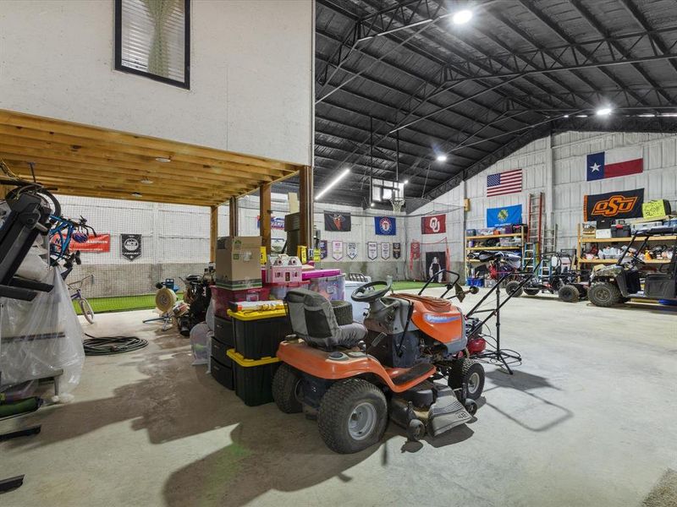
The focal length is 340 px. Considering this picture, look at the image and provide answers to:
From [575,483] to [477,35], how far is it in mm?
9307

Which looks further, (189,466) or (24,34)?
(24,34)

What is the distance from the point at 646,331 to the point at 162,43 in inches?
332

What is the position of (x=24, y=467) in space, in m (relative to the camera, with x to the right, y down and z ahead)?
(-1.90, 1.30, 2.07)

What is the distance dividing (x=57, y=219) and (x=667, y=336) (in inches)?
338

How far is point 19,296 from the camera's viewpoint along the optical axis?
7.18 ft

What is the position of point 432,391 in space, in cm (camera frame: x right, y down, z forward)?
(69, 100, 248)

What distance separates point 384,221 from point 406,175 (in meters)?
2.90

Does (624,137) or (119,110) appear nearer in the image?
(119,110)

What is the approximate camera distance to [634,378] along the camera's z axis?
359 centimetres

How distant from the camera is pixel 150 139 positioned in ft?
13.3

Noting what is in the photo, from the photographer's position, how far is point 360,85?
10.4 m

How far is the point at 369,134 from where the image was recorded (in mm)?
13211

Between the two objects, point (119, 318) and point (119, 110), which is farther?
point (119, 318)

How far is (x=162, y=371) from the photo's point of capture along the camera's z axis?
13.0 ft

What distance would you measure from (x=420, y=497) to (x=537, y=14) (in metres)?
9.00

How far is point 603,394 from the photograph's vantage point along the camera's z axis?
10.4 feet

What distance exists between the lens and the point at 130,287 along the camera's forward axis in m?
11.1

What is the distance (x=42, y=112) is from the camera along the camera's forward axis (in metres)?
3.40

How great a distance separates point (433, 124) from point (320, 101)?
5089 mm

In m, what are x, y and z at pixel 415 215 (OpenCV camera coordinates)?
(4.05, -1.99, 18.08)

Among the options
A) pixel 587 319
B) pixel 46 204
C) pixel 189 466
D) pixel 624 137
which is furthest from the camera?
pixel 624 137

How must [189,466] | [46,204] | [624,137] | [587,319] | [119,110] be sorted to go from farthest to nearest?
[624,137] > [587,319] > [119,110] > [46,204] > [189,466]
